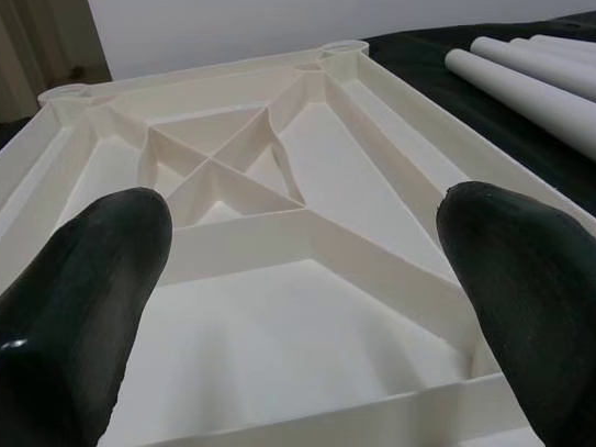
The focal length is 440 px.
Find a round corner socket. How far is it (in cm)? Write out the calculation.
Location: (78, 90)
Edges: (37, 98), (90, 89)
Apparent span = √((90 - 37)² + (98 - 89)²) = 54 px
Actual span ≈ 5.0 cm
Distance = focal length · actual span / apparent span = 440 · 5.0 / 54 = 40.7 cm
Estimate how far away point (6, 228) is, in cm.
24.6
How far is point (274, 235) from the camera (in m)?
0.224
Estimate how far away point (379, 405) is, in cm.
12.4
